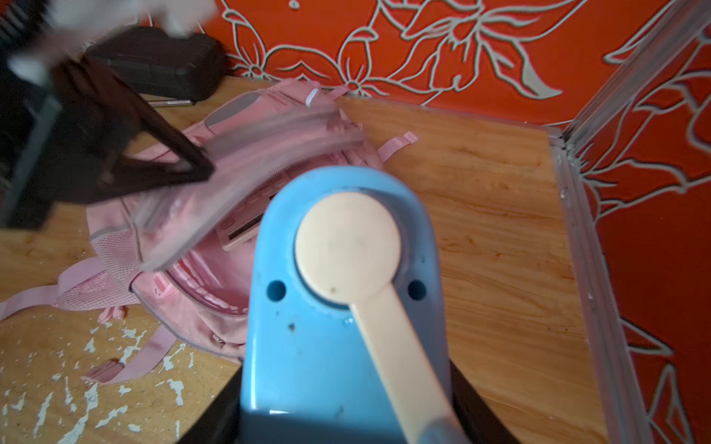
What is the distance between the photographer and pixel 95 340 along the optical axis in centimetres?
29.9

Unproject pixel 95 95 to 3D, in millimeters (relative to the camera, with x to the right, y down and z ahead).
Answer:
(-130, -59, 118)

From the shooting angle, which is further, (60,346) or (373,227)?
(60,346)

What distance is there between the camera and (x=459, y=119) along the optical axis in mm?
505

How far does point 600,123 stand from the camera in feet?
1.537

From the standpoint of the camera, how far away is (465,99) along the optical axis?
0.517 m

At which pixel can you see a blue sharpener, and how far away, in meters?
(343,311), 0.061 meters

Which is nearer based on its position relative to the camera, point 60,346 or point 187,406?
point 187,406

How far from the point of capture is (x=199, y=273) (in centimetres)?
25.2

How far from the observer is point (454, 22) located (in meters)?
0.419

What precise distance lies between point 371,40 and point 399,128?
16.4cm

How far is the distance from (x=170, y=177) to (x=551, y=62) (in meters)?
0.586

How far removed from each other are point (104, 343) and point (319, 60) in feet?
1.846

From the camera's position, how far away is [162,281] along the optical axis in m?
0.268

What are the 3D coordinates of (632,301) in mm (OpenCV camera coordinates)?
(384, 103, 366)

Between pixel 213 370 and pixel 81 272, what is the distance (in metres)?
0.209

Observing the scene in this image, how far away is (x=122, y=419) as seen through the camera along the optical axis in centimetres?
26.6

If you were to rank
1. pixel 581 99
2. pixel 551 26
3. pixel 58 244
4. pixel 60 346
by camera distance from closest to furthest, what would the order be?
pixel 60 346 < pixel 58 244 < pixel 551 26 < pixel 581 99
